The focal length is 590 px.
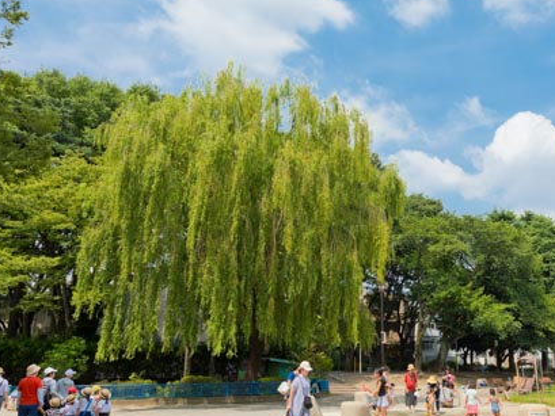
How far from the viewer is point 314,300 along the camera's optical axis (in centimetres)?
2190

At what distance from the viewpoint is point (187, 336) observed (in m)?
21.7

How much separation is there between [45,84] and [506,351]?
143 feet

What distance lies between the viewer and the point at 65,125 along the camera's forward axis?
37.8 m

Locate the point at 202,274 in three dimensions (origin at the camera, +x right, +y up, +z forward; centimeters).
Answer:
(-242, -223, 2090)

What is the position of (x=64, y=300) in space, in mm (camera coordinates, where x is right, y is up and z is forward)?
(-9869, -4314, 30394)

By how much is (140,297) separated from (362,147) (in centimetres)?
986

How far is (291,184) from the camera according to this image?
69.7 feet

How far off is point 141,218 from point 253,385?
801cm

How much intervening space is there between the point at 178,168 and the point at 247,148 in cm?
266

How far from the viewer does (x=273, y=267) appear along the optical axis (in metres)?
21.4

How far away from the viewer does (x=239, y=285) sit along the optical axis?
21.1 metres

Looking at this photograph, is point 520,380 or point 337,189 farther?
point 520,380

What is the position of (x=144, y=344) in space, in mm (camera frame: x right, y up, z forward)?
(-4534, -4794, 22162)

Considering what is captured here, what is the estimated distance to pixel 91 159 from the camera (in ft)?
114

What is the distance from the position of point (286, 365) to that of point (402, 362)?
21627 mm

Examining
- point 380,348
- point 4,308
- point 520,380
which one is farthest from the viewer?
point 380,348

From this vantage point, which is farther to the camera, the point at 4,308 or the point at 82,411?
the point at 4,308

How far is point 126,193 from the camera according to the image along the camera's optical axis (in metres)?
21.9

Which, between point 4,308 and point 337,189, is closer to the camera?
point 337,189

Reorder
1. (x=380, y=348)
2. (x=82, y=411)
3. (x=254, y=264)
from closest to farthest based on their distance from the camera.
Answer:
(x=82, y=411), (x=254, y=264), (x=380, y=348)

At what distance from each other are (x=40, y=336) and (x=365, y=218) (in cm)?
1861

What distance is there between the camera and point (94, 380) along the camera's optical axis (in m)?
30.0
